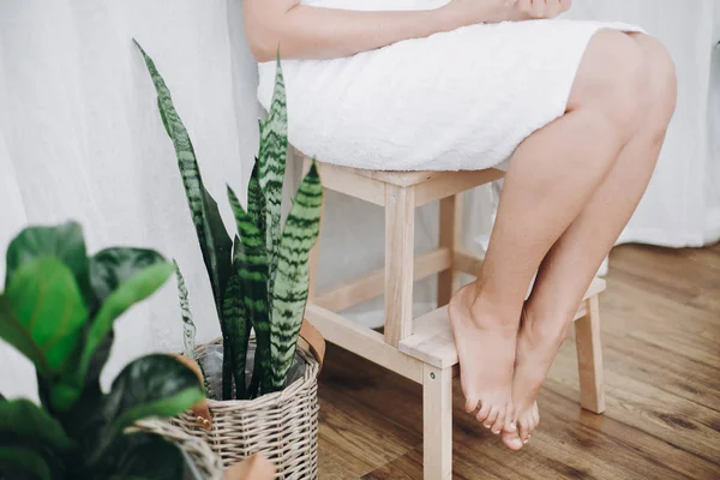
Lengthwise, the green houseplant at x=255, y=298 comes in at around 62 cm.
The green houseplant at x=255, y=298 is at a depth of 159 cm.
